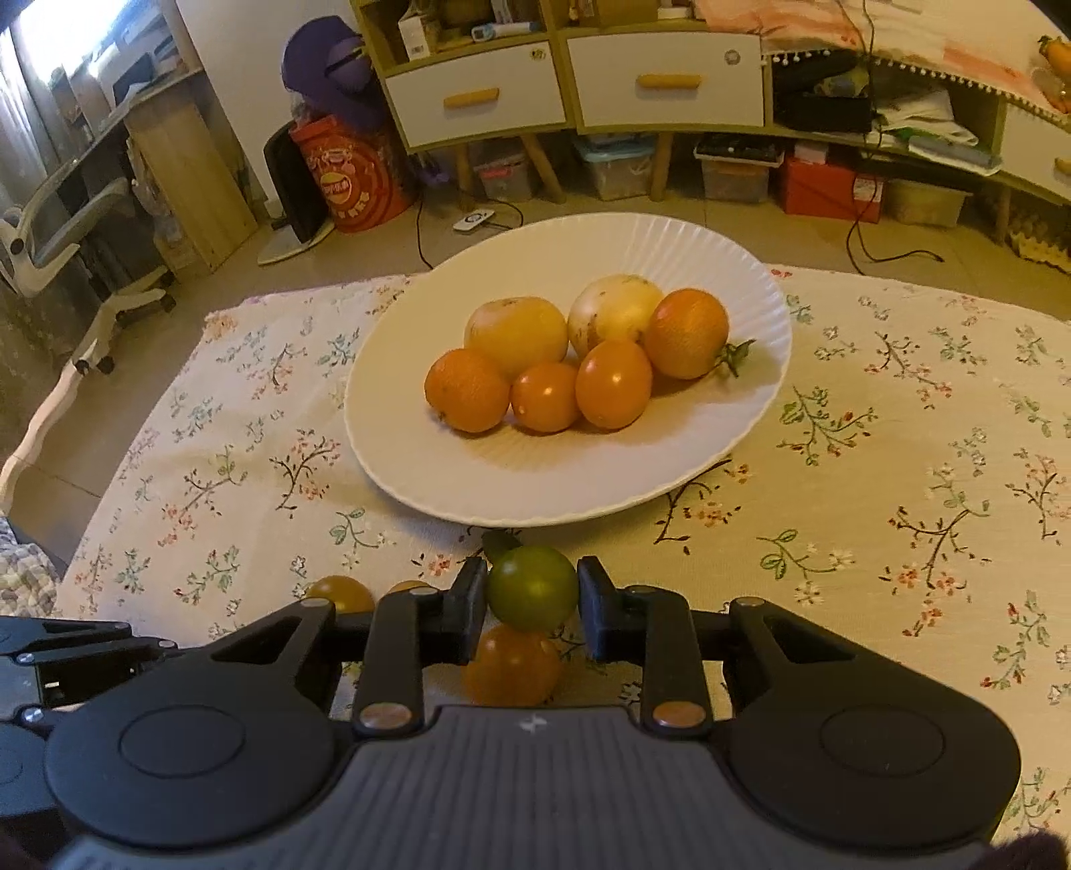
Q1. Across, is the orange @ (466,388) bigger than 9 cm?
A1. No.

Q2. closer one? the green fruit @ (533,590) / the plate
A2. green fruit

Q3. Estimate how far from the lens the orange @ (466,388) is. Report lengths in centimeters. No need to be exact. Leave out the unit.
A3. 20

